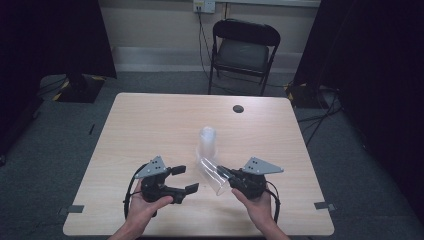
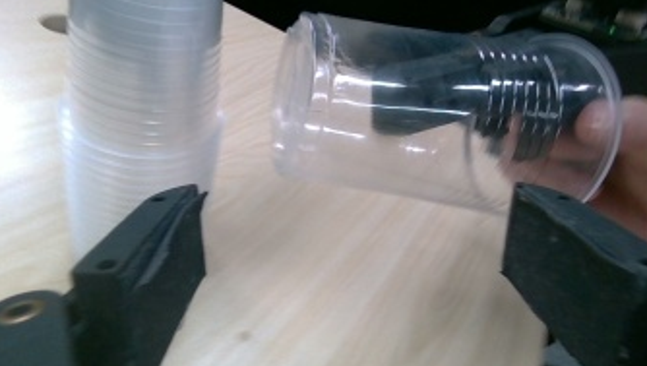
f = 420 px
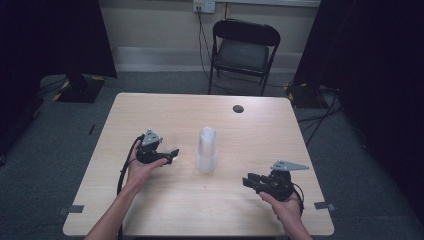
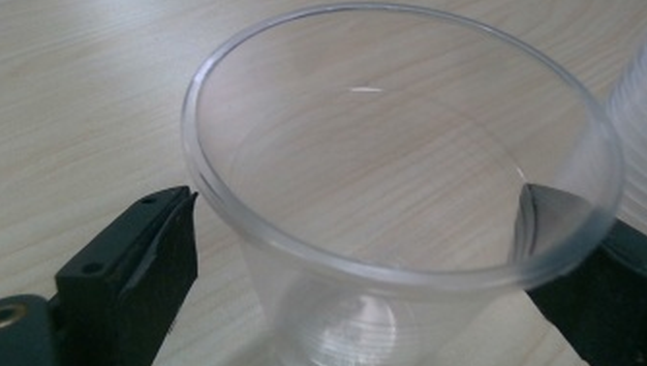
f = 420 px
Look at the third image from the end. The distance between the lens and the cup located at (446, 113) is 5.2 inches.
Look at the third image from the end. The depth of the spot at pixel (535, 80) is 5.5 inches.
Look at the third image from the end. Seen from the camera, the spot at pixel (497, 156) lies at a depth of 5.5 inches.
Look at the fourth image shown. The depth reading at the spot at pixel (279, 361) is 5.2 inches.
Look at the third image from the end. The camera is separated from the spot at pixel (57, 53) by 14.9 inches.
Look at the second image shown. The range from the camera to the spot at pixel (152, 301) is 2.9 inches.
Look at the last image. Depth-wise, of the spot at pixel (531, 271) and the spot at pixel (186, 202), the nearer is the spot at pixel (531, 271).
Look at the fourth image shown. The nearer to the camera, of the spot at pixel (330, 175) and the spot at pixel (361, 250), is the spot at pixel (361, 250).
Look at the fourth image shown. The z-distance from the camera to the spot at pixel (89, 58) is 9.3 inches.
